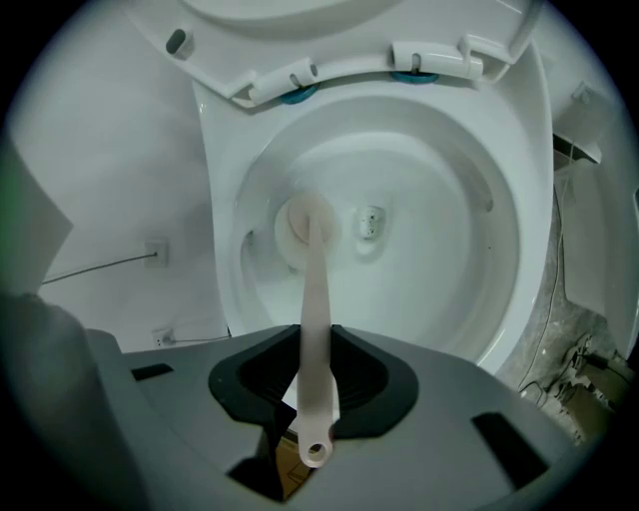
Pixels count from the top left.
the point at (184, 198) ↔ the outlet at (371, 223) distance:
70 centimetres
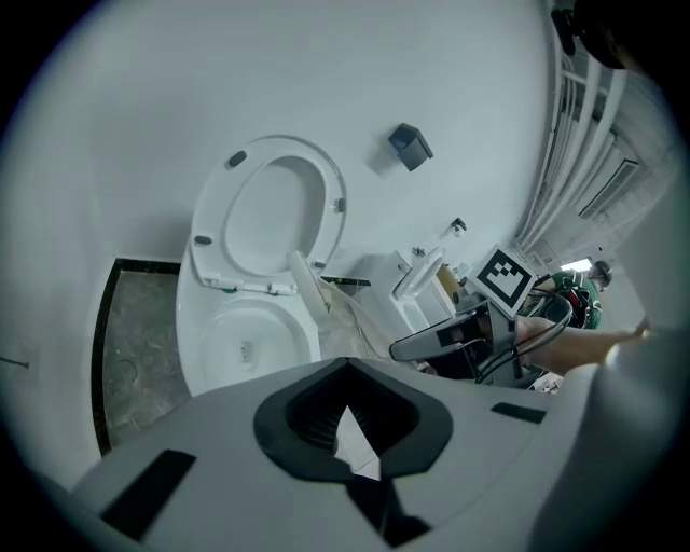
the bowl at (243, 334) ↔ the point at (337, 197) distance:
57 centimetres
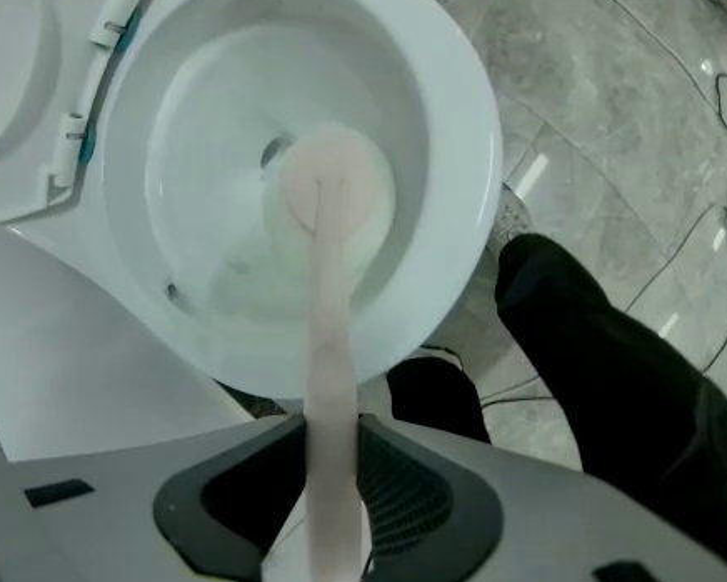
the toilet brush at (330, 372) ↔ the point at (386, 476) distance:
5 centimetres
